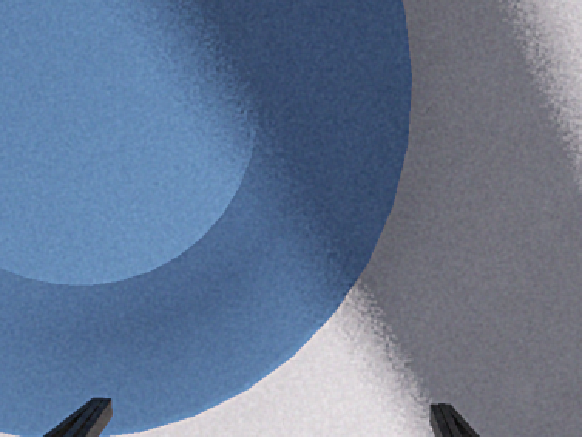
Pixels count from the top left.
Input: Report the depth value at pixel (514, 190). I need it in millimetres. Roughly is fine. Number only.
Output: 208
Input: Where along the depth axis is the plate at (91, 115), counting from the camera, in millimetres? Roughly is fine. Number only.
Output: 204
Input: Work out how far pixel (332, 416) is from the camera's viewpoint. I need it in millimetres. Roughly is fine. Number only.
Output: 226
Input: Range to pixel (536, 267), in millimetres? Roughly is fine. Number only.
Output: 213
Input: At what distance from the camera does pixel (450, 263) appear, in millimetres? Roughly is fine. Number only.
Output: 213
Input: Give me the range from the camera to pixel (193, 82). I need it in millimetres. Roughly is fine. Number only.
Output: 200
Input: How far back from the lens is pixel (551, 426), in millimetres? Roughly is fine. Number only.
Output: 224
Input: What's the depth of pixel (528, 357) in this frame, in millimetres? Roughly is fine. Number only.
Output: 219
